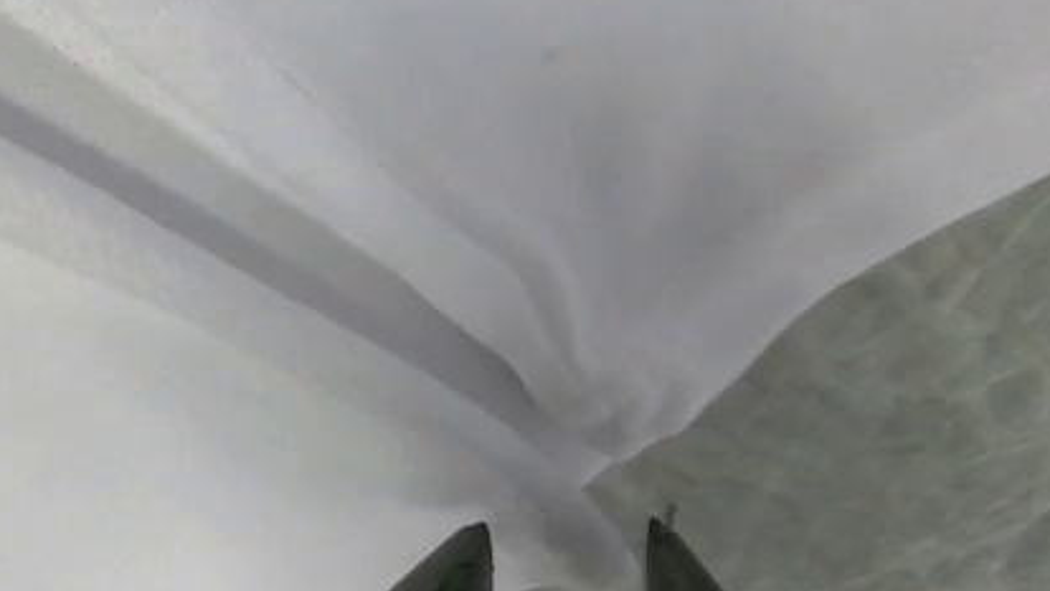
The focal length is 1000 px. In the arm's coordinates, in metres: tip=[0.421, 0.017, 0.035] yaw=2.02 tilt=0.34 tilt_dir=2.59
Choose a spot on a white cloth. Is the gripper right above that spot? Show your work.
White cloth: pixel (272, 196)
Spot straight below the gripper: (536, 467)
Error right in the image ≈ -0.031 m
Error up in the image ≈ 0.051 m
Image right, in the arm's axes = (cos(yaw), sin(yaw)) = (cos(2.02), sin(2.02)) = (-0.434, 0.901)
Image up, in the arm's axes = (-sin(yaw), cos(yaw)) = (-0.901, -0.434)
Move = error right × image right + error up × image up = -0.031 × (-0.434, 0.901) + 0.051 × (-0.901, -0.434) = (-0.032, -0.050) m
Target = tip + move = (0.421, 0.017) + (-0.032, -0.050) = (0.389, -0.033) m
Length of the move = √((-0.032)² + (-0.050)²) = 0.059 m
Lined up (within 0.02 m)? 0.059 ≥ 0.02, so no
